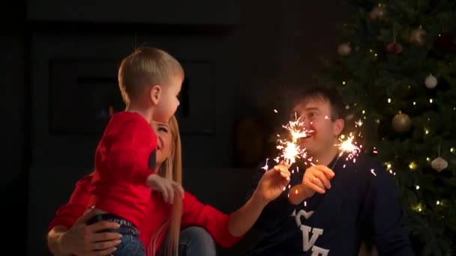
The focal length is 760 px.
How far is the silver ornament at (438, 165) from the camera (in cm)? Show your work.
Edges: (433, 159), (446, 168)
Physical size ≈ 6.0 cm
Size in pixels = sqrt((446 - 433)^2 + (168 - 159)^2) = 16 px
Depth = focal length * physical size / size in pixels = 760 * 6.0 / 16 = 285.0 cm
